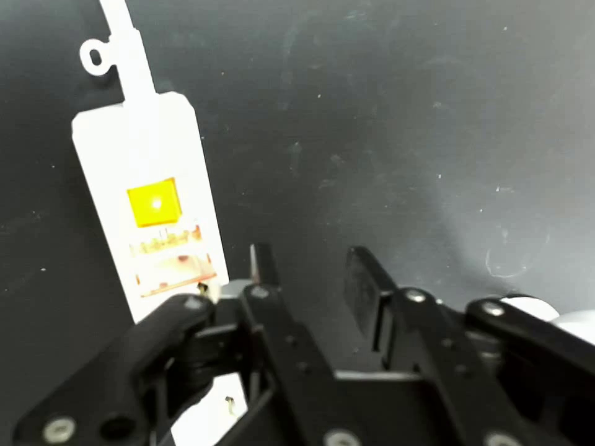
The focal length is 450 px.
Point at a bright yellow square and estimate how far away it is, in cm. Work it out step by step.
Location: (155, 197)
Opposite edges: (150, 184), (161, 223)
Size in pixels = sqrt((161 - 150)^2 + (223 - 184)^2) = 41 px
True size ≈ 1.8 cm
Depth = focal length * true size / size in pixels = 450 * 1.8 / 41 = 19.8 cm
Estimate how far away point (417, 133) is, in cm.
26.1
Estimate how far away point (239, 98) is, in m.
0.226
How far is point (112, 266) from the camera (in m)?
0.244
